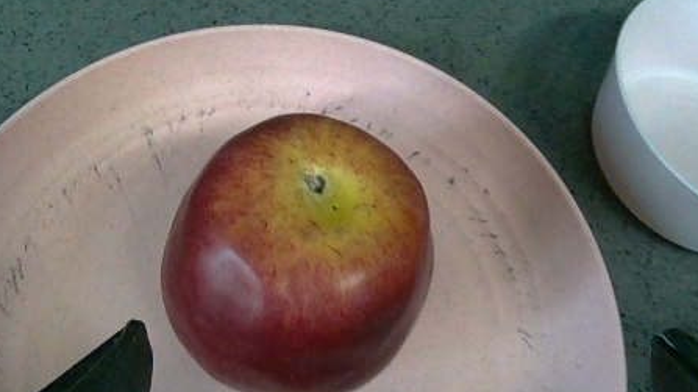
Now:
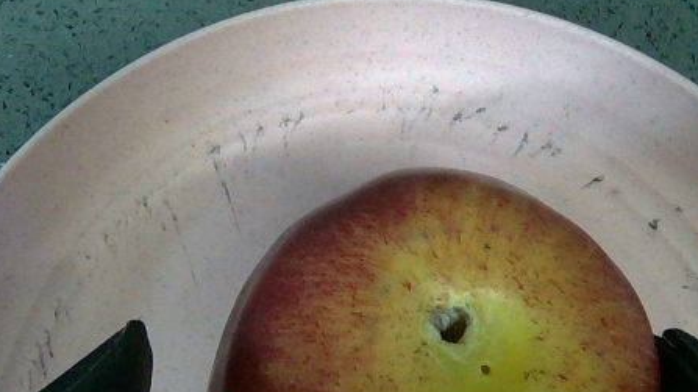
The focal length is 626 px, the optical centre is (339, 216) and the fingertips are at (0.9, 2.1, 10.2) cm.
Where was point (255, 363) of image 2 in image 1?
[205, 206]
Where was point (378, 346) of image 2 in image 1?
[276, 189]
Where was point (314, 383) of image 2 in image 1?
[241, 208]
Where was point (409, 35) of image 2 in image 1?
[289, 55]
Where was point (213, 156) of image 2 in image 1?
[147, 136]
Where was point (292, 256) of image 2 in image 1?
[224, 152]
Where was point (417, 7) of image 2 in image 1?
[295, 35]
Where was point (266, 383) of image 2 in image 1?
[212, 213]
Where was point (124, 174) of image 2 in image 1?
[80, 146]
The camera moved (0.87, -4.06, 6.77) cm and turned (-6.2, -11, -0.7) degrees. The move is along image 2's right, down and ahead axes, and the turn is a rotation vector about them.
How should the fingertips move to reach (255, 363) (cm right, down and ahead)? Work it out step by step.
Match in image 1: (205, 206)
Lens distortion: small
Corrected for the turn = (205, 206) rotated by (6.2, 11, 0.7) degrees = (327, 138)
Parallax in y = 138 − 363 = -225 px
Pixels from centre = 138 − 216 = -78 px
Depth = (focal length × move down − pixels from centre × move ahead) / parallax = (626 × (-4.06) − (-78) × 6.77) / (-225) = (-2541.56 − (-528.06)) / (-225) = -2013.5 / (-225) = 8.9 cm
Right of the camera = (x − centre x) × depth / focal length = (255 − 339) × 8.9 / 626 = -1.2 cm
Down from the camera = (y − centre y) × depth / focal length = (363 − 216) × 8.9 / 626 = 2.1 cm
From the fingertips = (right, down, depth) − fingertips = (-1.2, 2.1, 8.9) − (0.9, 2.1, 10.2) = (-2.1, 0.0, -1.3) cm
Is that point where the fingertips would close? maybe
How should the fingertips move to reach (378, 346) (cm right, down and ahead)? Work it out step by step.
Match in image 1: (276, 189)
Lens distortion: small
Corrected for the turn = (276, 189) rotated by (6.2, 11, 0.7) degrees = (397, 120)
Parallax in y = 120 − 346 = -226 px
Pixels from centre = 120 − 216 = -96 px
Depth = (focal length × move down − pixels from centre × move ahead) / parallax = (626 × (-4.06) − (-96) × 6.77) / (-226) = (-2541.56 − (-649.92)) / (-226) = -1891.64 / (-226) = 8.4 cm
Right of the camera = (x − centre x) × depth / focal length = (378 − 339) × 8.4 / 626 = 0.5 cm
Down from the camera = (y − centre y) × depth / focal length = (346 − 216) × 8.4 / 626 = 1.7 cm
From the fingertips = (right, down, depth) − fingertips = (0.5, 1.7, 8.4) − (0.9, 2.1, 10.2) = (-0.4, -0.4, -1.8) cm
Is that point where the fingertips would close? maybe
